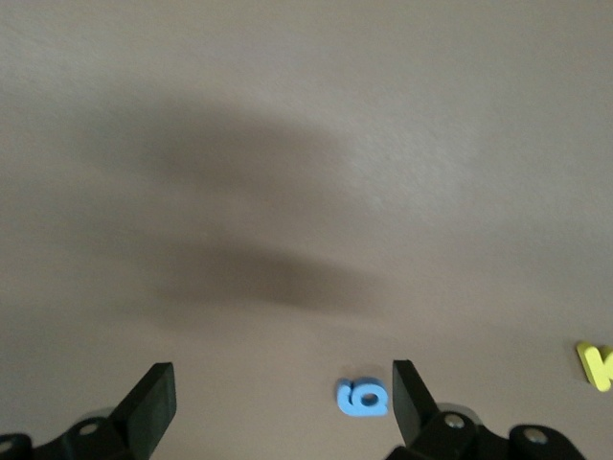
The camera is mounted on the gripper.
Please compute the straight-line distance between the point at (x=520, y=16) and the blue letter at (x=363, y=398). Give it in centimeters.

24.3

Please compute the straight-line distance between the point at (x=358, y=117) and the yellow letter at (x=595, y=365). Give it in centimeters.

21.6

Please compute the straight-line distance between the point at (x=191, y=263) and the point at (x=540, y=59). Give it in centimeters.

23.0

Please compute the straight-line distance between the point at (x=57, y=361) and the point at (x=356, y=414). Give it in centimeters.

19.8

